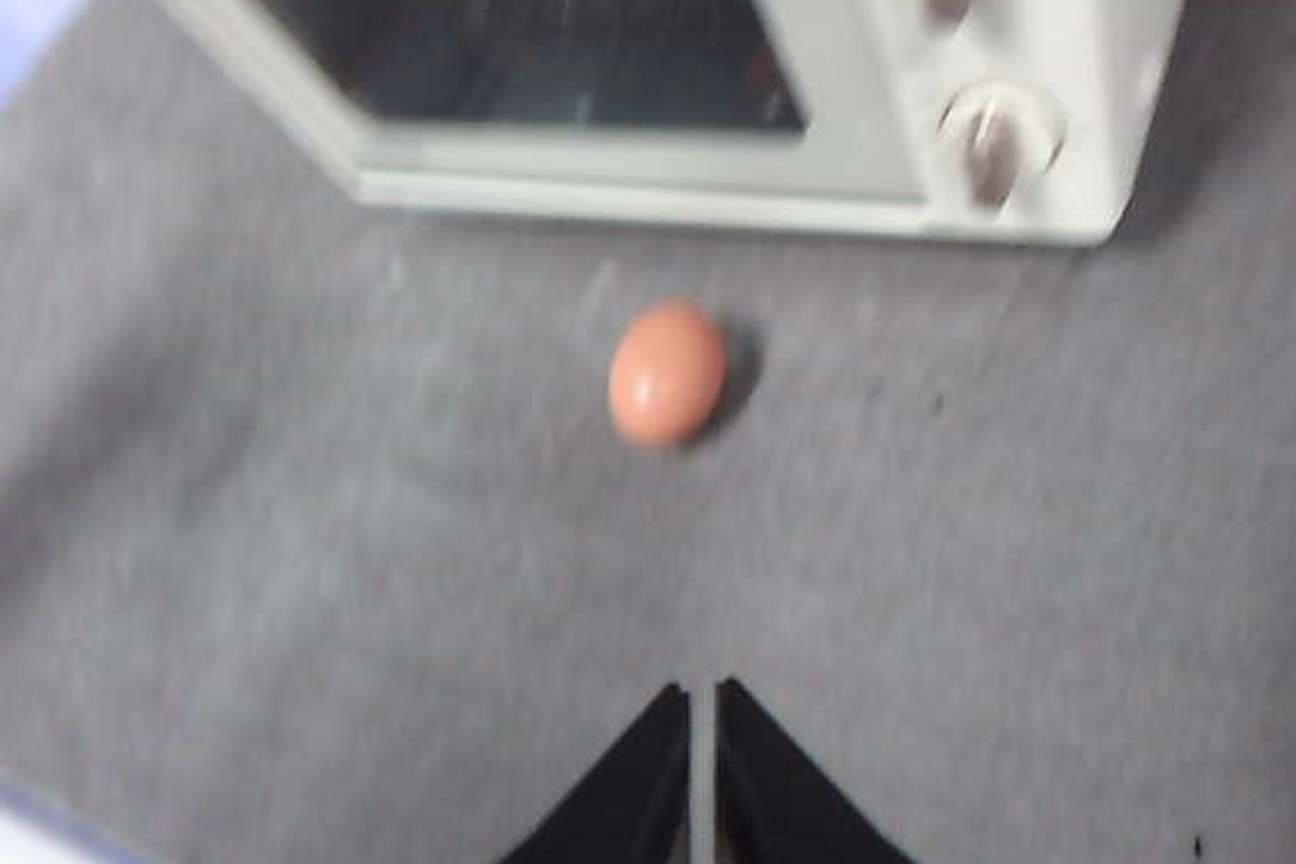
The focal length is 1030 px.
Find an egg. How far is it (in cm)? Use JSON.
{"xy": [666, 376], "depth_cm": 38.1}
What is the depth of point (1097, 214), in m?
0.337
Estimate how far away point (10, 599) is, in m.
0.507
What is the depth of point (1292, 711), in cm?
28.7
